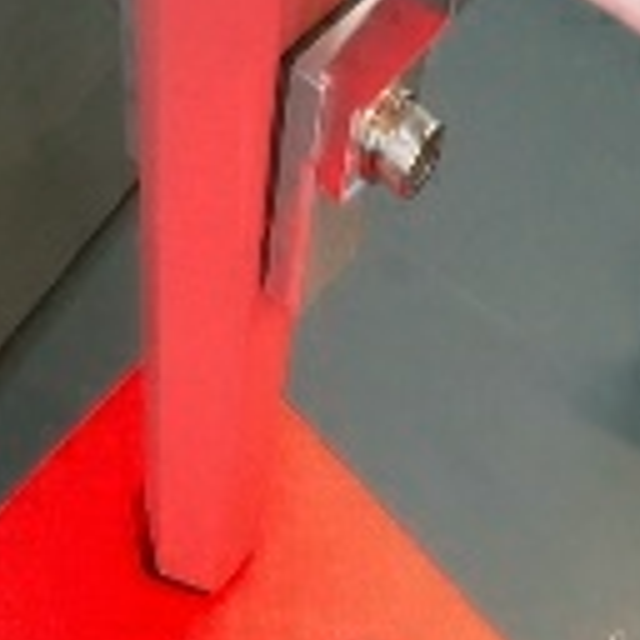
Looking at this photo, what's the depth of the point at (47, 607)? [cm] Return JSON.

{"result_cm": 20.9}

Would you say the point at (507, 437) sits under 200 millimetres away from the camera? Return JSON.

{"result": false}

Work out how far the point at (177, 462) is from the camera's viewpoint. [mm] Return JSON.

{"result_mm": 181}

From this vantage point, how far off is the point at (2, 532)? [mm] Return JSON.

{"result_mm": 216}

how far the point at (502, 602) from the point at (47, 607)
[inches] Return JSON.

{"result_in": 6.5}

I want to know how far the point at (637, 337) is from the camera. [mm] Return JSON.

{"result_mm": 360}

